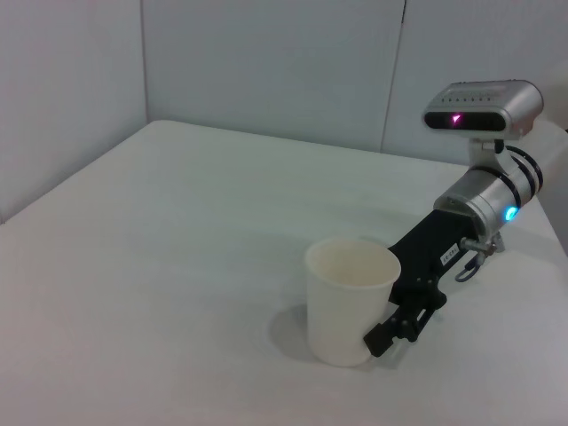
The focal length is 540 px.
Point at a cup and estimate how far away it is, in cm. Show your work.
Pixel: (353, 274)
Edges: (353, 240), (353, 365)
Apparent size = 365 − 240 = 125 px
Physical size ≈ 9.8 cm
Distance from the camera = focal length × physical size / apparent size = 540 × 9.8 / 125 = 42.3 cm
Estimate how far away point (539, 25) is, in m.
0.722
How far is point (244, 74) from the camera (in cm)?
83.5
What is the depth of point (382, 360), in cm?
43.2
